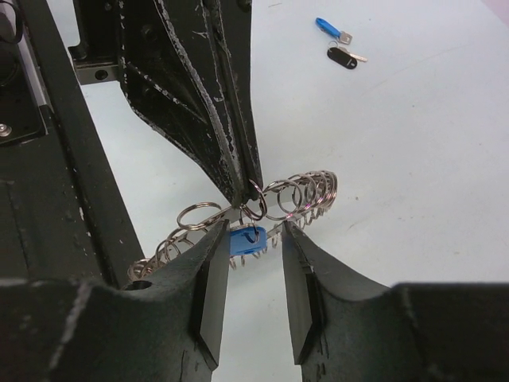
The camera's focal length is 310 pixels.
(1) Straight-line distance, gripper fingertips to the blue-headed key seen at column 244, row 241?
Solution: 0.8 centimeters.
